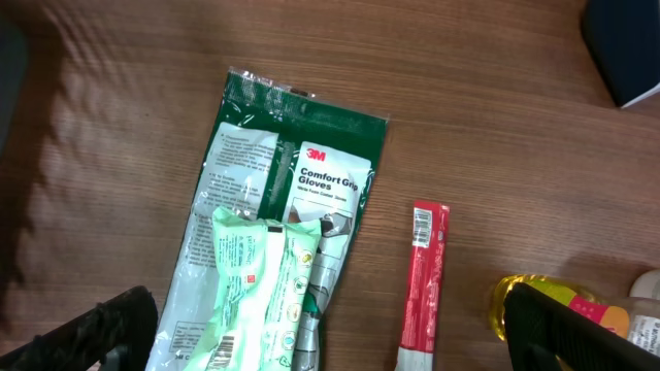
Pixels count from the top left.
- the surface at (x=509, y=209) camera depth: 30.5 centimetres
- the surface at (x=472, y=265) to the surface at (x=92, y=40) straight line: 37.9 centimetres
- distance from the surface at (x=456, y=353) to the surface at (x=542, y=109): 24.1 centimetres
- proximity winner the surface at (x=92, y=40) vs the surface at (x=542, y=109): the surface at (x=92, y=40)
